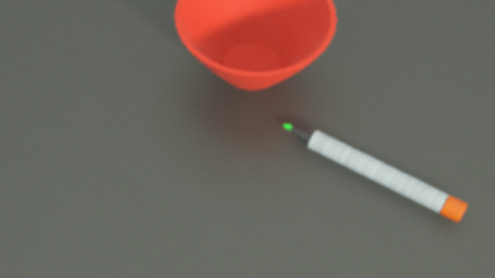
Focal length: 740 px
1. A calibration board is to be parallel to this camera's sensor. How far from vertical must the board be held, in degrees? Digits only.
54
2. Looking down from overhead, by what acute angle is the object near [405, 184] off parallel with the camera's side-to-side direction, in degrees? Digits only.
31
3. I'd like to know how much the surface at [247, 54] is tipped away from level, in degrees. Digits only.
0
